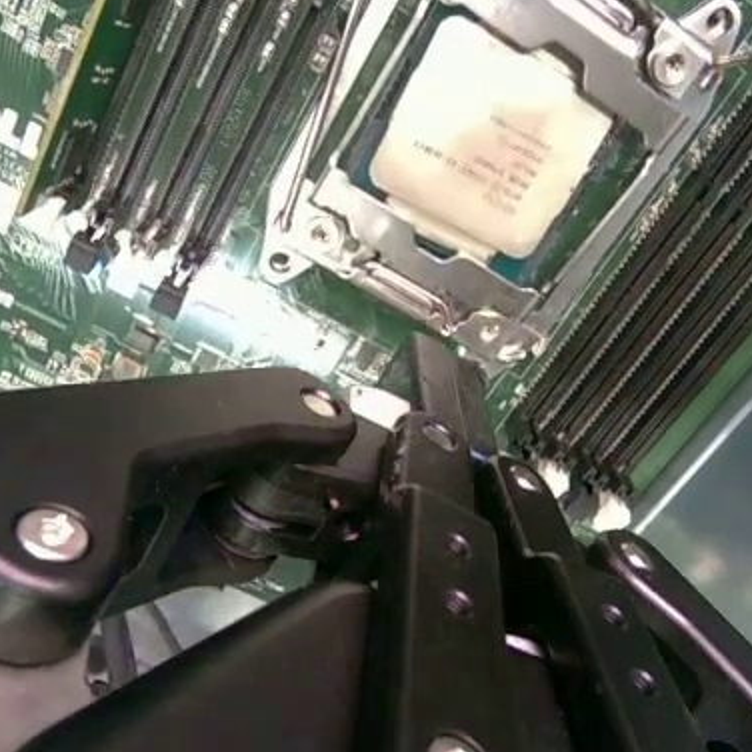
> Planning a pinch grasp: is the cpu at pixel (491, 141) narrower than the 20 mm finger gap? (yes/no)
no
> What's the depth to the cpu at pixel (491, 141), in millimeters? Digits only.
172
